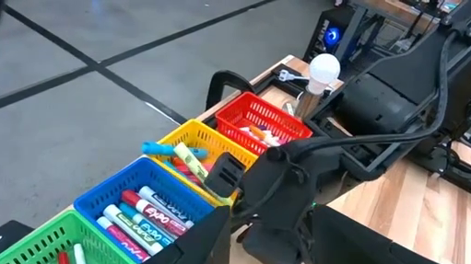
To look directly at the blue bin @ (144,174), should a person sharing the camera's viewpoint turn right or left?
Answer:
left
To slip past the blue bin @ (144,174) without contact, should the gripper travel along the left or right part of the frame?
Answer:
right
Which edge of the image, right or left, is the red-capped marker @ (149,211) closer to than the gripper is?
Answer:
left
Suppose the image is cut down the middle and the two halves trade places. Would the red-capped marker @ (149,211) then sit in the right-hand half?
Answer:
yes
